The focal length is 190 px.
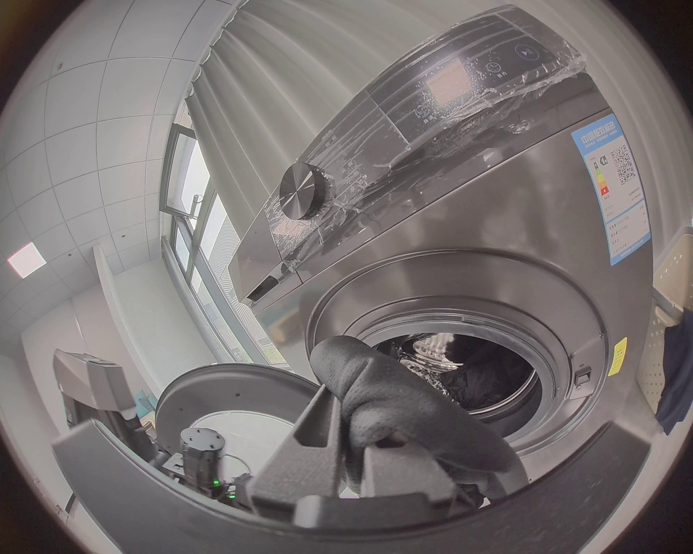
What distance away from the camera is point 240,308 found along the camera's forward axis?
2.219 metres

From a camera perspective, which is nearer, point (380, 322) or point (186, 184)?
point (380, 322)

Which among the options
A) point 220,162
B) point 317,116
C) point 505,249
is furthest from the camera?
point 220,162

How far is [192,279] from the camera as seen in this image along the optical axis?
9.028 ft

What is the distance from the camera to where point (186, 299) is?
2792 mm

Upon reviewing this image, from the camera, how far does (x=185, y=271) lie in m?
2.821

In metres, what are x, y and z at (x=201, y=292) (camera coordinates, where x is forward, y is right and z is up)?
(2.707, -2.512, -0.268)

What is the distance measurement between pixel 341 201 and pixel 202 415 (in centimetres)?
42.3

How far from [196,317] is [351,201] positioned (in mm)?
3989

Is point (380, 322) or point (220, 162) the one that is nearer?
point (380, 322)

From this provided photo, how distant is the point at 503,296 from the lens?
0.138m

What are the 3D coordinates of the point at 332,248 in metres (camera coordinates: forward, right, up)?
(0.197, -0.016, 0.030)

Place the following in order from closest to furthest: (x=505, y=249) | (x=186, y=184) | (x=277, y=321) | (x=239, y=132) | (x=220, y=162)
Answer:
1. (x=505, y=249)
2. (x=277, y=321)
3. (x=239, y=132)
4. (x=220, y=162)
5. (x=186, y=184)

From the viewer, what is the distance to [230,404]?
0.257 metres

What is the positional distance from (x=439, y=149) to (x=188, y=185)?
113.42 inches

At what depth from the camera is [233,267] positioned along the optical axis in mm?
340

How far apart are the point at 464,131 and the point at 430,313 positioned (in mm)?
163

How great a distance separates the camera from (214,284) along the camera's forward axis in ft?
7.615

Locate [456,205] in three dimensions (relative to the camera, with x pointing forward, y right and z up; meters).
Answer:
(0.125, 0.083, 0.055)

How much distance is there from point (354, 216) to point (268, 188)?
0.909 meters

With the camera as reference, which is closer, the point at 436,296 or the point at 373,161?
the point at 373,161

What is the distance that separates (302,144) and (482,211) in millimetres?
833

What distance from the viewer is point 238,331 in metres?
2.354
